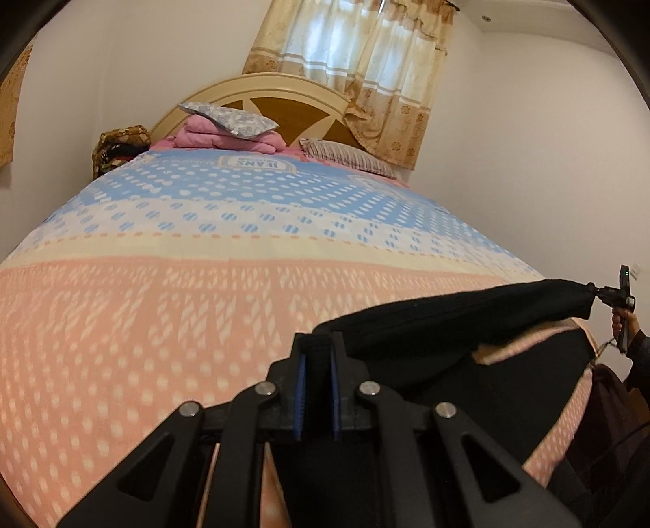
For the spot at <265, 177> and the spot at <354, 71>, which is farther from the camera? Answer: spot at <354, 71>
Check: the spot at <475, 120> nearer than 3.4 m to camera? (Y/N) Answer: Y.
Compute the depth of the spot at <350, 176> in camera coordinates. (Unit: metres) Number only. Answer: 1.21
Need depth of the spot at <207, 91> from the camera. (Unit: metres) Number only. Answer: 1.24
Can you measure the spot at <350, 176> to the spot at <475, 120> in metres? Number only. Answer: 1.82
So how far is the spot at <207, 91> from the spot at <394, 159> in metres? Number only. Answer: 1.58
